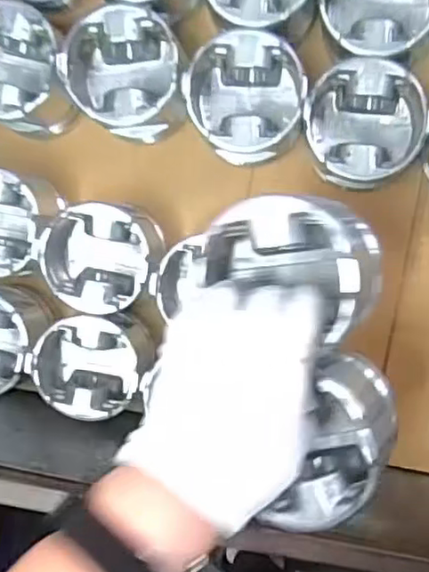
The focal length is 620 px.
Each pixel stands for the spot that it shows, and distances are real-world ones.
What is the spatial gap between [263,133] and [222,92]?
6.8 cm

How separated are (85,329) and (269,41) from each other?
0.302m

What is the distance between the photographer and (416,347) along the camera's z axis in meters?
0.619

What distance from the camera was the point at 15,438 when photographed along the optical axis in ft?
1.839

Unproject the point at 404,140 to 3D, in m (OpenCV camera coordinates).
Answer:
(0.171, -0.130, 0.561)

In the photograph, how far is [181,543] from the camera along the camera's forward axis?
0.930ft

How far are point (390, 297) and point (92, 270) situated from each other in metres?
0.292

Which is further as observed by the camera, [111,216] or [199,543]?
[111,216]

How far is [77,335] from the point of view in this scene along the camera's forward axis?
1.938 feet

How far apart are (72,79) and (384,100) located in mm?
275

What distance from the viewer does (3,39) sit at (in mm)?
602

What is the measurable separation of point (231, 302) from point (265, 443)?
0.078 m

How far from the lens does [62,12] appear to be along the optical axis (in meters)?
0.650

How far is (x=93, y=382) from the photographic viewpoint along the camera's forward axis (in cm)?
61.8

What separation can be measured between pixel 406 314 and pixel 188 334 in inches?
13.51

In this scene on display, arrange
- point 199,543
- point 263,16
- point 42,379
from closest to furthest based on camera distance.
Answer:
point 199,543 → point 263,16 → point 42,379

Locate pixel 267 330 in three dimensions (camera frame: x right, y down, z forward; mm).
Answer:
(28, 24, 333)

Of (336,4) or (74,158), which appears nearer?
(336,4)

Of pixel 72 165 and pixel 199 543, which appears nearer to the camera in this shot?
pixel 199 543

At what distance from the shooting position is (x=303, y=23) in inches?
23.06

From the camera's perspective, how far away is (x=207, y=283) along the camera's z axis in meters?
0.385

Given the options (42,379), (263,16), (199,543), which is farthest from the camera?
(42,379)

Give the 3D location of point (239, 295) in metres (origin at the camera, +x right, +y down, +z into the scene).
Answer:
(0.014, 0.006, 0.348)
